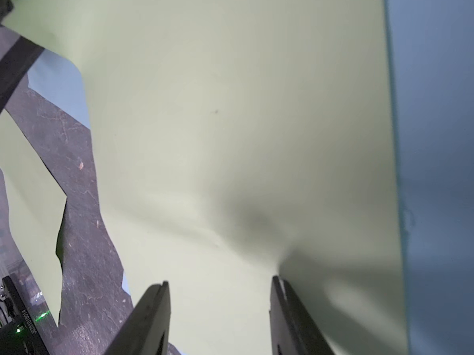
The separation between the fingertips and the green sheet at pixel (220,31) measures 88mm.
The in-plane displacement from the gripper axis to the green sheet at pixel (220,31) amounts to 1mm to the right and 83mm up.
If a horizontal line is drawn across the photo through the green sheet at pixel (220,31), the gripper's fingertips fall below it.
